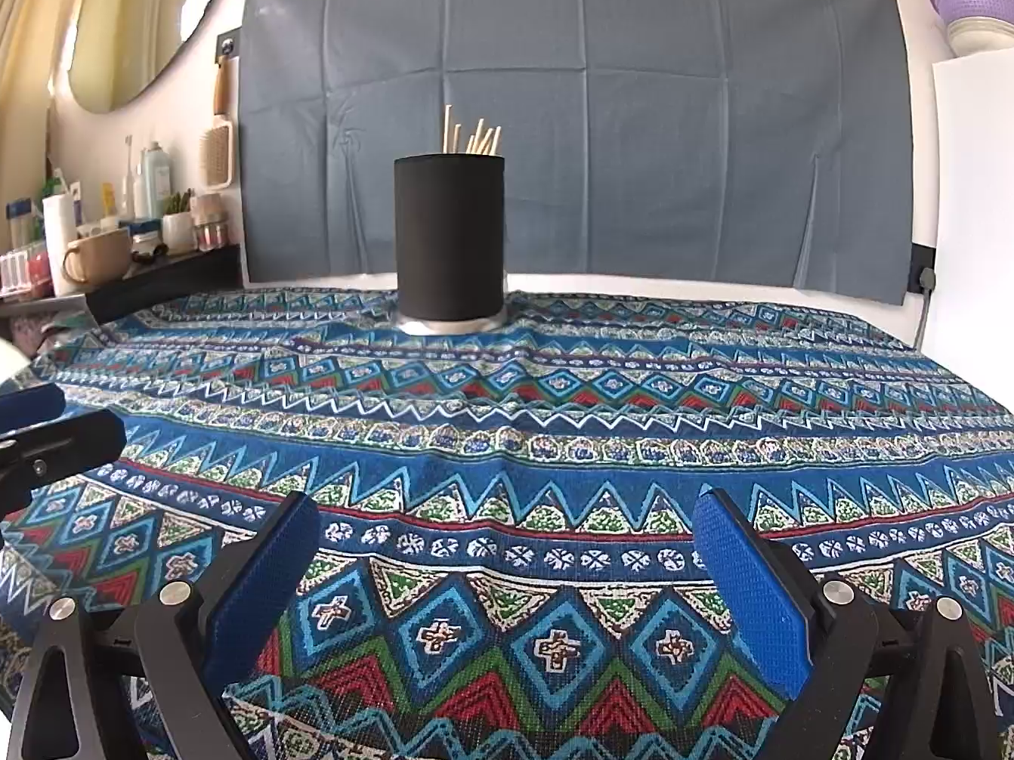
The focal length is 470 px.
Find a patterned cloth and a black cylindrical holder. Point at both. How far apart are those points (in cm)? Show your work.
Patterned cloth: pixel (503, 641), depth ≈ 12.7 cm
Black cylindrical holder: pixel (449, 201), depth ≈ 39.2 cm
Offset in the image plane ≈ 23.6 cm
Depth offset = 39.2 − 12.7 = 26.5 cm
Distance = √(offset in the image plane² + depth offset²) = √(23.6² + 26.5²) = 35.5 cm
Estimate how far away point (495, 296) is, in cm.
44.9
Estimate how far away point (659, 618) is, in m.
0.132
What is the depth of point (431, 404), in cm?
28.7
